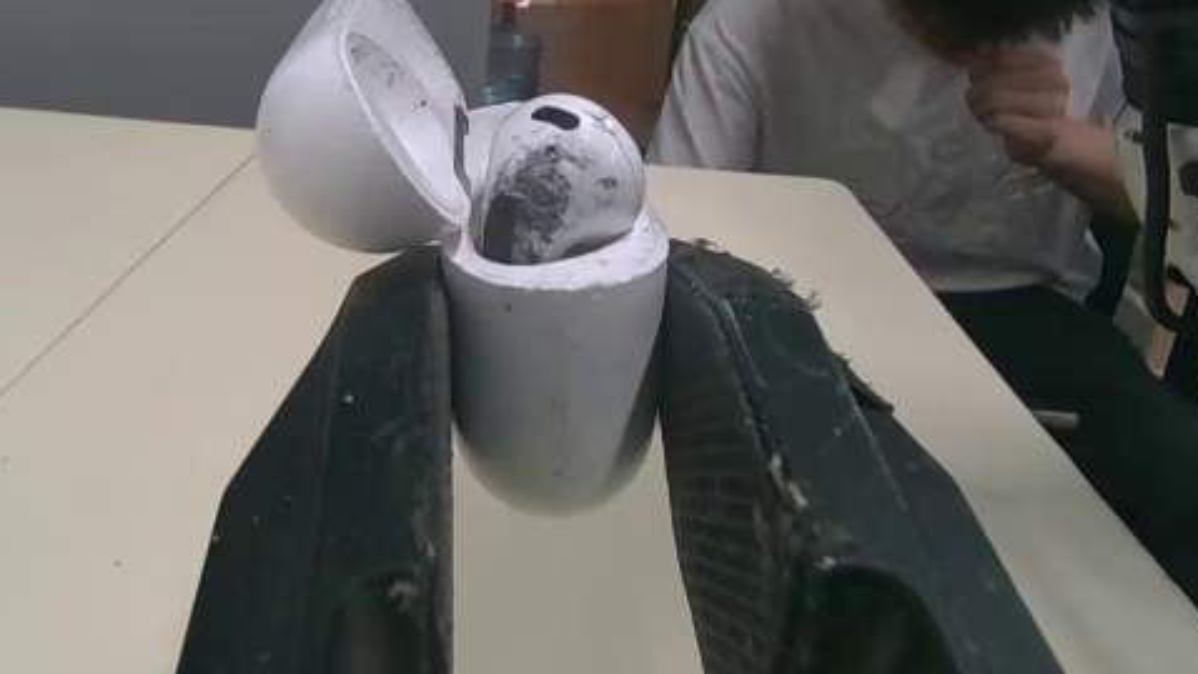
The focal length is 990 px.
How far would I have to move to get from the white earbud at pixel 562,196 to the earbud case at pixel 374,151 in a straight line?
0.7 inches
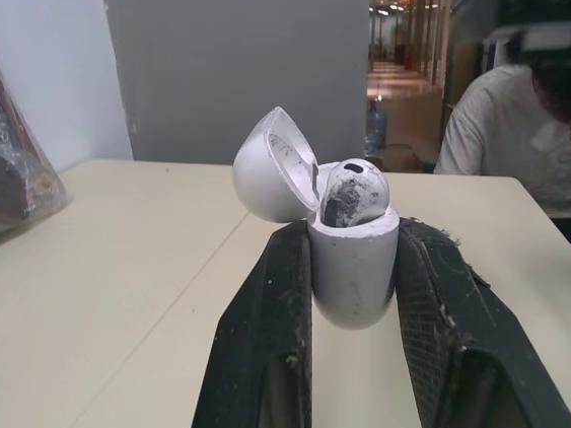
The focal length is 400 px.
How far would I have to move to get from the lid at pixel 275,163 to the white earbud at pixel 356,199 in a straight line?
0.7 inches
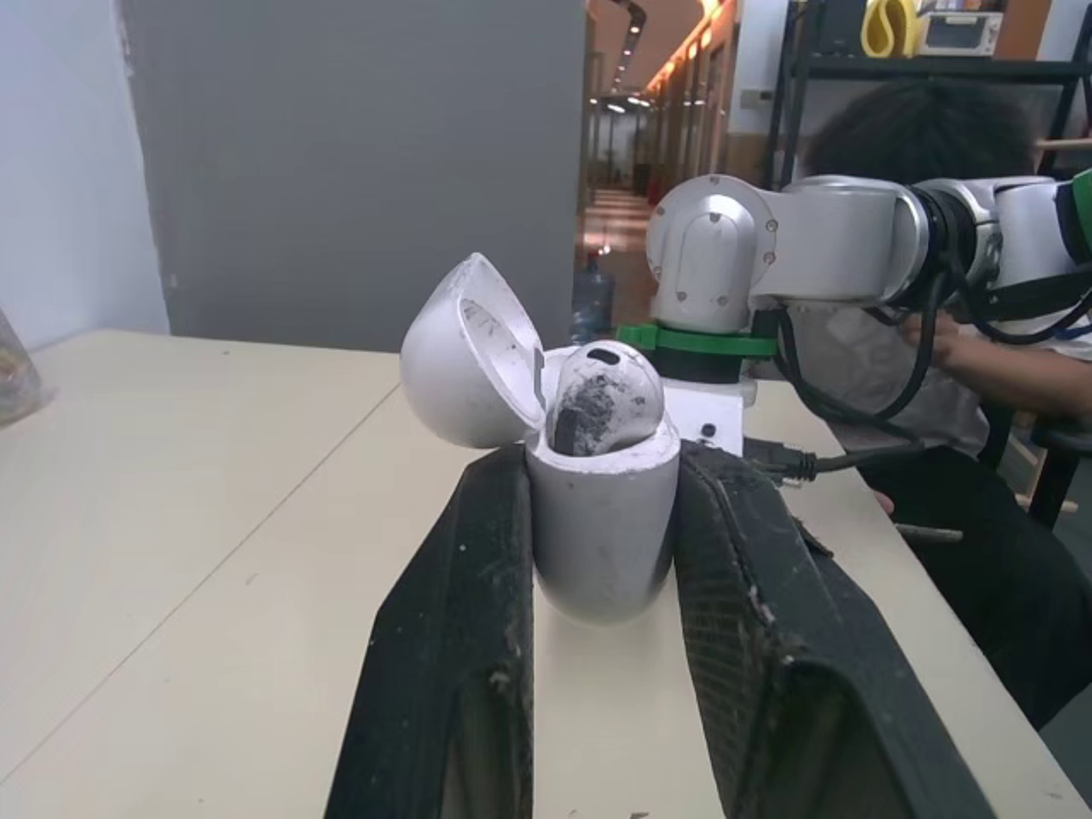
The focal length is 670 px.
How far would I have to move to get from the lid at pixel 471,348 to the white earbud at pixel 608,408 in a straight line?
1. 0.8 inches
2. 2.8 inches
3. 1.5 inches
1
